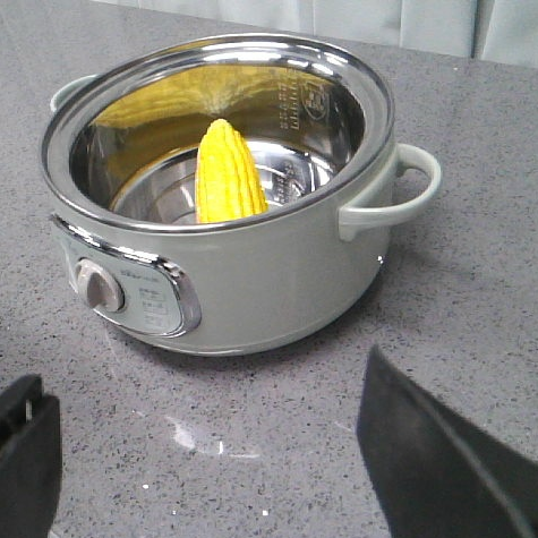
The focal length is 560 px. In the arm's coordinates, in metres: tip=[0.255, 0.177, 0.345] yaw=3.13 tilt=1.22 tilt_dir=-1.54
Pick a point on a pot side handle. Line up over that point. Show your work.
Pot side handle: at (355, 218)
Spot straight below the gripper: below the picture
Gap right in the picture: about 0.072 m
Gap up in the picture: about 0.182 m
Picture right, in the arm's axes = (cos(yaw), sin(yaw)) = (cos(3.13), sin(3.13)) = (-1.000, 0.012)
Picture up, in the arm's axes = (-sin(yaw), cos(yaw)) = (-0.012, -1.000)
Move = gap right * picture right + gap up * picture up = 0.072 * (-1.000, 0.012) + 0.182 * (-0.012, -1.000) = (-0.074, -0.181) m
New position = tip + move = (0.255, 0.177) + (-0.074, -0.181) = (0.181, -0.004) m
Length of the move = sqrt((-0.074)^2 + (-0.181)^2) = 0.196 m
Lined up already (within 0.02 m)? 0.196 >= 0.02, so no
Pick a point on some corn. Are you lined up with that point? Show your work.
Corn: at (229, 193)
Spot straight below the gripper: below the picture
Gap right in the picture: about 0.003 m
Gap up in the picture: about 0.252 m
Picture right, in the arm's axes = (cos(yaw), sin(yaw)) = (cos(3.13), sin(3.13)) = (-1.000, 0.012)
Picture up, in the arm's axes = (-sin(yaw), cos(yaw)) = (-0.012, -1.000)
Move = gap right * picture right + gap up * picture up = 0.003 * (-1.000, 0.012) + 0.252 * (-0.012, -1.000) = (-0.006, -0.252) m
New position = tip + move = (0.255, 0.177) + (-0.006, -0.252) = (0.249, -0.075) m
Length of the move = sqrt((-0.006)^2 + (-0.252)^2) = 0.252 m
Lined up (within 0.02 m)? 0.252 >= 0.02, so no
